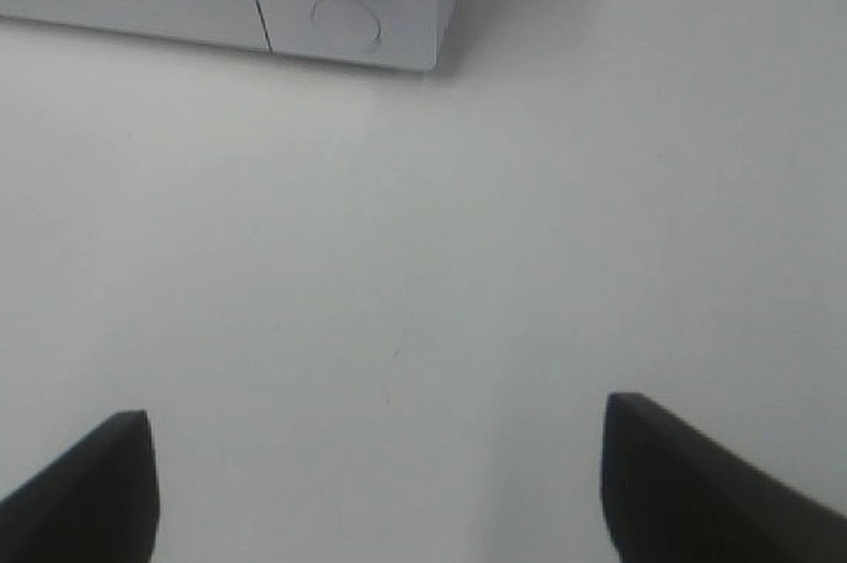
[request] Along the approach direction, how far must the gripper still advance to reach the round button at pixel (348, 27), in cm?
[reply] 29.8 cm more.
